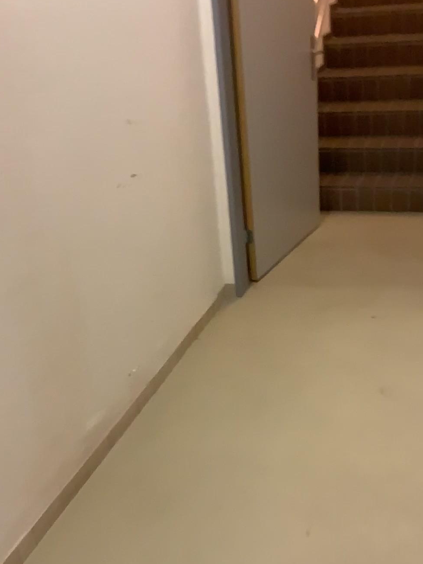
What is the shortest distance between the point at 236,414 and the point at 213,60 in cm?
156

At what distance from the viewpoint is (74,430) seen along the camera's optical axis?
2174 millimetres

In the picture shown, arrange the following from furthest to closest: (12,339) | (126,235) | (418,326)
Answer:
(418,326)
(126,235)
(12,339)

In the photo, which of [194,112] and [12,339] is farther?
[194,112]

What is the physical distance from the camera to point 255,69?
3.37m

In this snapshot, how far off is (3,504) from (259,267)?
207 cm

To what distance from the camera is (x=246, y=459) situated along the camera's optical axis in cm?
223

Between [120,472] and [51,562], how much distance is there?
0.41 meters

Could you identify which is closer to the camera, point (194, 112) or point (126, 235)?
point (126, 235)

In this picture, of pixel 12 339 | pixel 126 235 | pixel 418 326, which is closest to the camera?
pixel 12 339

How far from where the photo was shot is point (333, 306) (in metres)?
3.19

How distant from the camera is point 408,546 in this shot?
1796mm

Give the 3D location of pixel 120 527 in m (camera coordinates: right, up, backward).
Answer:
(-0.27, -0.71, -2.00)

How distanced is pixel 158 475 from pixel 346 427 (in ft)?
2.15

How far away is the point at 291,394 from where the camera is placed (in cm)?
256

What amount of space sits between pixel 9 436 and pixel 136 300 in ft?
2.70

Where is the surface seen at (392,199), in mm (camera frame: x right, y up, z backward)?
(1132, 515, -4324)

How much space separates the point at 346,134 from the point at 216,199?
181 cm

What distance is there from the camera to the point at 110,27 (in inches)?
88.8

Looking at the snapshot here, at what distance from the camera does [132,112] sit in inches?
96.2

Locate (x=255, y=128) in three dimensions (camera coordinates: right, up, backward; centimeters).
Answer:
(22, 75, -344)

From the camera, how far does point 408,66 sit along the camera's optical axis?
460cm
